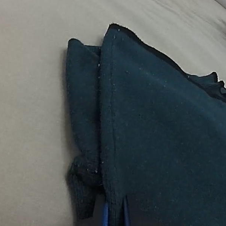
**Question:** The dark green garment at (189, 143): less than 100 mm from camera? Write 1 for yes and 0 for no.
**Answer:** 0

**Question:** what is distance of the point at (60, 142) to the camera
I need it in mm.
**Answer:** 143

**Question:** The point at (154, 121) nearer to the lens than the point at (188, 20)? Write 1 for yes and 0 for no.
**Answer:** 1

**Question:** Determine whether the point at (191, 192) is positioned at a distance of less than 73 mm from the camera. Write 1 for yes and 0 for no.
**Answer:** 0

**Question:** What depth does the camera see the point at (56, 202) at, in mm?
**Answer:** 115

